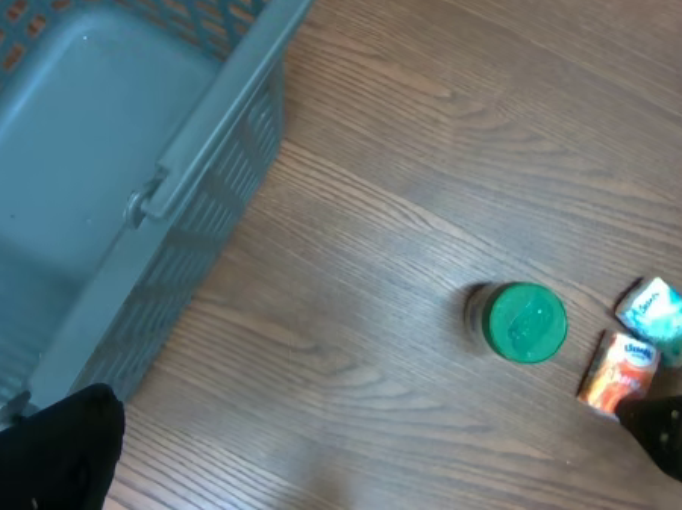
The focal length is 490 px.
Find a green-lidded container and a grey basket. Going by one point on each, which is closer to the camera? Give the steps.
Green-lidded container: at (514, 310), depth ≈ 39.5 cm
Grey basket: at (93, 71), depth ≈ 47.0 cm
Comparison: 39.5 < 47.0
Closer to the camera: green-lidded container
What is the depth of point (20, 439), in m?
0.072
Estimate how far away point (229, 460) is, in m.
0.446
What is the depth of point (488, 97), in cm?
50.2
